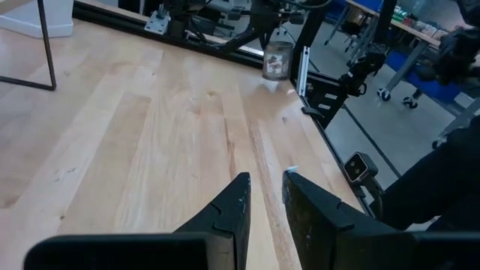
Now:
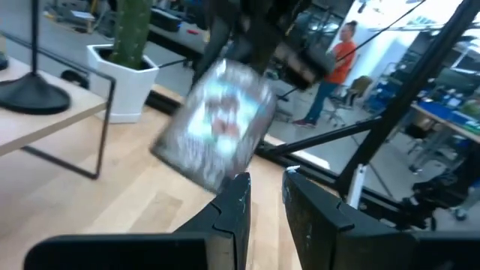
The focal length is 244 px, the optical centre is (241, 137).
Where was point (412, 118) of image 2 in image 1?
[347, 15]
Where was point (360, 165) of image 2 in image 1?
[305, 47]
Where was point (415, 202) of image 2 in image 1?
[351, 74]
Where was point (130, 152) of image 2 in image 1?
[78, 64]
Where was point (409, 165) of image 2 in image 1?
[346, 61]
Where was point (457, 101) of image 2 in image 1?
out of view
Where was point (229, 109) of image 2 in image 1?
out of view
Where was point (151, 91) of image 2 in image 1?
[75, 2]
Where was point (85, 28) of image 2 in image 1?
out of view
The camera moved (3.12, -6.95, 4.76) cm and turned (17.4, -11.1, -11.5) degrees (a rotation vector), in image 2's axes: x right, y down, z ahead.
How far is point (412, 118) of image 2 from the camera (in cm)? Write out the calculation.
Match in image 1: (347, 15)
Lens distortion: small
Corrected for the turn = (347, 15) rotated by (-17.4, 11.1, 11.5) degrees = (412, 117)
Parallax in y = 117 − 118 = -1 px, too small to triangulate
Depth ≈ 511.8 cm
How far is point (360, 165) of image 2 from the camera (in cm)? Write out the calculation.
Match in image 1: (305, 47)
Lens distortion: small
Corrected for the turn = (305, 47) rotated by (-17.4, 11.1, 11.5) degrees = (364, 140)
Parallax in y = 140 − 165 = -25 px
Pixels from centre = 140 − 137 = 3 px
Depth = (focal length × move down − pixels from centre × move ahead) ÷ parallax = (244 × (-6.95) − 3 × 4.76) ÷ (-25) = (-1695.8 − 14.28) ÷ (-25) = -1710.08 ÷ (-25) = 68.4 cm
